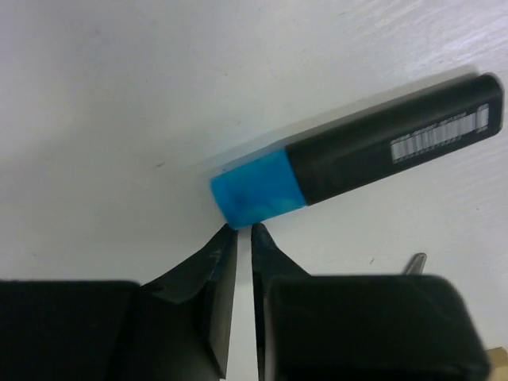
If the image is cropped to the columns between its right edge and the light-blue cap seen at 258,190's center, is the blue-and-black marker seen at 434,122's center inside the crop?
[a] yes [b] no
a
A vertical line sweeps across the photo from left to right. Which does it reach last, the light-blue cap seen at 258,190 or the blue-and-black marker seen at 434,122?
[a] the light-blue cap [b] the blue-and-black marker
b
